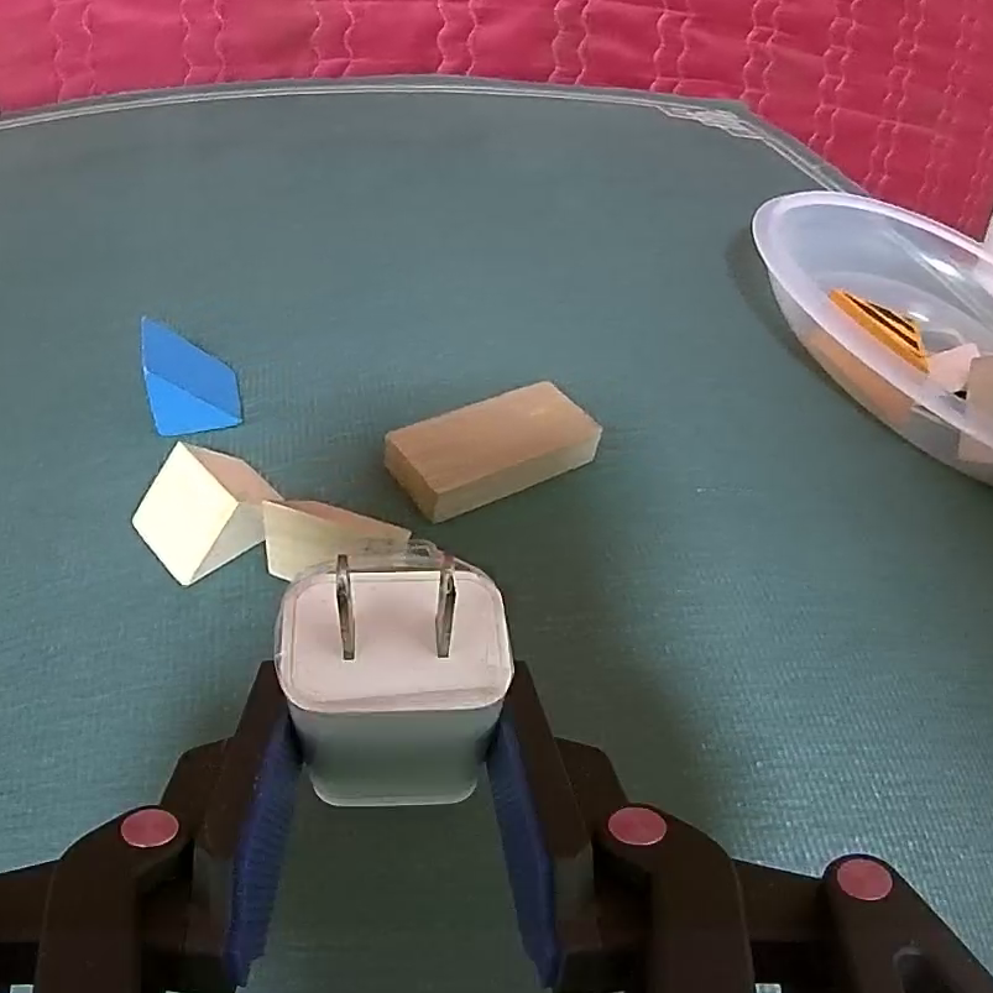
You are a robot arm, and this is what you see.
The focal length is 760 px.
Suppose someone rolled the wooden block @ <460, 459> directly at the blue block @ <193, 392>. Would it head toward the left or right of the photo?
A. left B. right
A.
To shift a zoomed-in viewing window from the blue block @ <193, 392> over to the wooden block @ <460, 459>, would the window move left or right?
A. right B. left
A.
